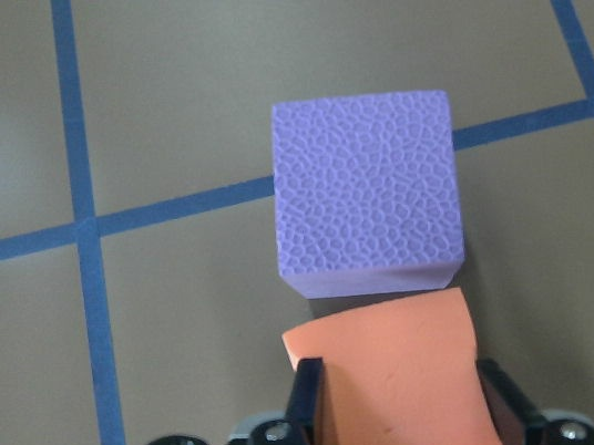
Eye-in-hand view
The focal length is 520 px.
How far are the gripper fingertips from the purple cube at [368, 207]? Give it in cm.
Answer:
Close to 5.8 cm.
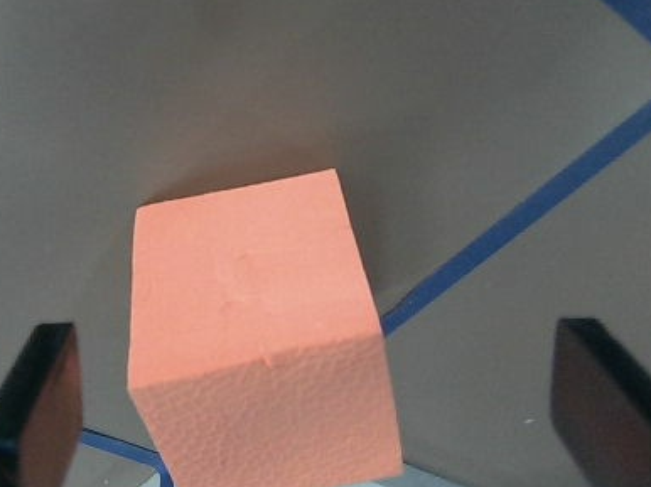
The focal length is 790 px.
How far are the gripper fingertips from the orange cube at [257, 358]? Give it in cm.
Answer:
Close to 2.9 cm.
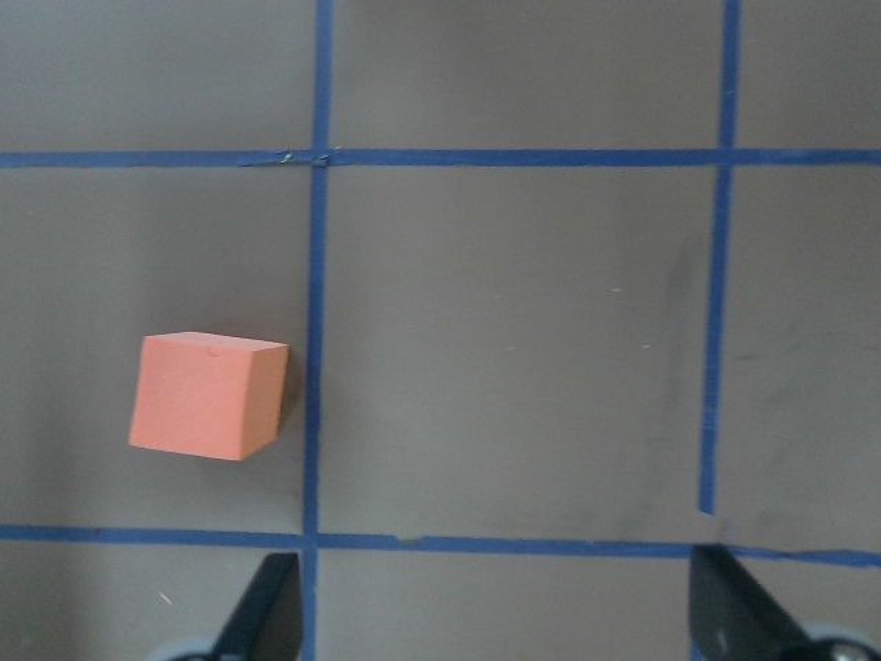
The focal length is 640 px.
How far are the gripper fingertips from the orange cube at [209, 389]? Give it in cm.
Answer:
Close to 22.6 cm.
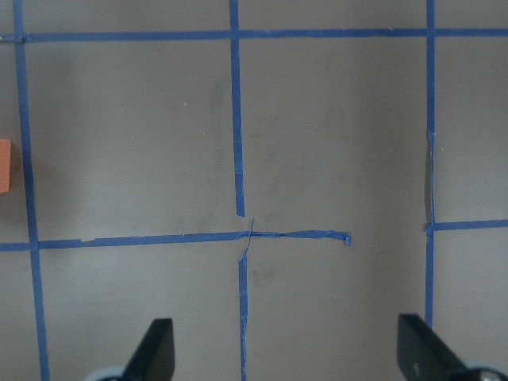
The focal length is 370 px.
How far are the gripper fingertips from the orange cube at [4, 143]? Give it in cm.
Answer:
Close to 40.1 cm.
